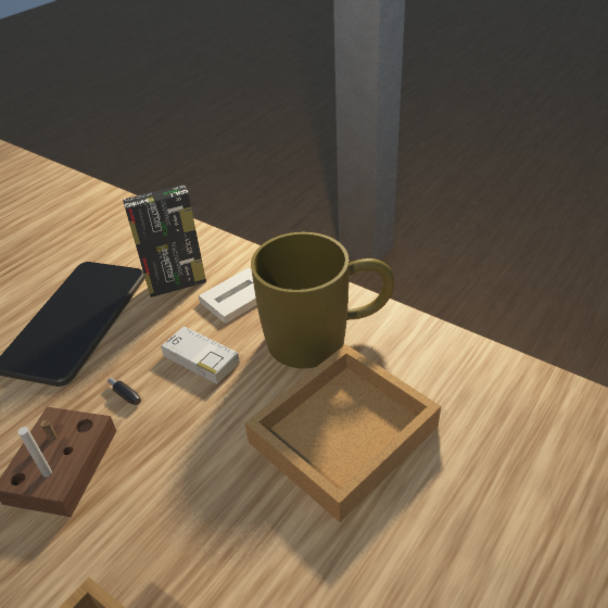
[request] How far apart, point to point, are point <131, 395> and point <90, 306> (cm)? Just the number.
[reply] 13.0
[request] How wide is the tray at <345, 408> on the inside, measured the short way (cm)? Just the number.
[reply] 8.1
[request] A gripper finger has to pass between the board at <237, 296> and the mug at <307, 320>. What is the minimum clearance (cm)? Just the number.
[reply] 3.2
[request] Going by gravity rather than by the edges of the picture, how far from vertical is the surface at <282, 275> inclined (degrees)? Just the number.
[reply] 2
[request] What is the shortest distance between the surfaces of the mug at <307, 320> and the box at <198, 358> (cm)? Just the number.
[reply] 2.6
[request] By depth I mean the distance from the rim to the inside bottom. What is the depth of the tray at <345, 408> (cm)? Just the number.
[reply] 1.7
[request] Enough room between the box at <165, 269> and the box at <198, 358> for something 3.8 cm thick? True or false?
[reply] True
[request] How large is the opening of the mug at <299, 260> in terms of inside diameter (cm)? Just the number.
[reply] 7.2
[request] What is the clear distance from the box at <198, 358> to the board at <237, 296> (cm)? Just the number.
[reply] 3.1
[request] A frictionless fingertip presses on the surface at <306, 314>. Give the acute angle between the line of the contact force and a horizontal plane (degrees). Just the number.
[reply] 1
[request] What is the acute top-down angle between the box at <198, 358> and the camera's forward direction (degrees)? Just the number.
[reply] 53
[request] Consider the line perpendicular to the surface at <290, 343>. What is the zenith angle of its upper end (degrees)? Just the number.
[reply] 86
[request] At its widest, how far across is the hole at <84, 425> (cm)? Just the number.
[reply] 1.3
